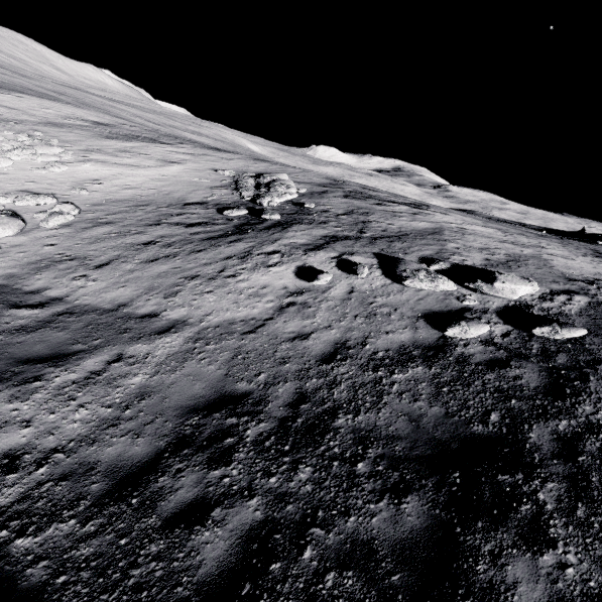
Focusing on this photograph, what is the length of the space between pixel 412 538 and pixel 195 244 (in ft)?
36.3

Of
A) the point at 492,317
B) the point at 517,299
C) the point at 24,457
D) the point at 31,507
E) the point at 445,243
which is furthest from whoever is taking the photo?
the point at 445,243

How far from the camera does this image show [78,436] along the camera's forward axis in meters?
5.68

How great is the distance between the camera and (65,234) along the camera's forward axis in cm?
1316

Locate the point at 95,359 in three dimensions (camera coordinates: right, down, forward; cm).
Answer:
(-448, 127, 718)

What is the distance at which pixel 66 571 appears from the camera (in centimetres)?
399

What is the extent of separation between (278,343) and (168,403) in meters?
2.62

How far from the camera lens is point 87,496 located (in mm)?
4770

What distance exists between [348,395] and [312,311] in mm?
3050

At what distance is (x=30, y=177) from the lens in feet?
57.1

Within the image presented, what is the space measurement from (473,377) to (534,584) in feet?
10.9

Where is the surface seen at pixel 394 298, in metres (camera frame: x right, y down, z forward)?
(2.61, -0.06, 8.89)

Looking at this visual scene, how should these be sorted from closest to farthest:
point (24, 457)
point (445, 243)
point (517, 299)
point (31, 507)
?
point (31, 507) < point (24, 457) < point (517, 299) < point (445, 243)

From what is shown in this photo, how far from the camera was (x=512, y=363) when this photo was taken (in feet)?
21.7

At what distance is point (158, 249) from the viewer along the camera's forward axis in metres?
12.2

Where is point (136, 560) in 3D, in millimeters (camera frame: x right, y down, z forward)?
(-1987, 3141, 4034)

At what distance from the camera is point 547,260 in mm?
12802

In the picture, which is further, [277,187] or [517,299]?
[277,187]

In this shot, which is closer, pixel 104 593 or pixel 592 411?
pixel 104 593

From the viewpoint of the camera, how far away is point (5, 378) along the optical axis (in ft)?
21.7

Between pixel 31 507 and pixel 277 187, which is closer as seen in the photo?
pixel 31 507

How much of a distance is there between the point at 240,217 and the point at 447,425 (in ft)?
39.9

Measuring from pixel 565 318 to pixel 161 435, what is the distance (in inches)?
373
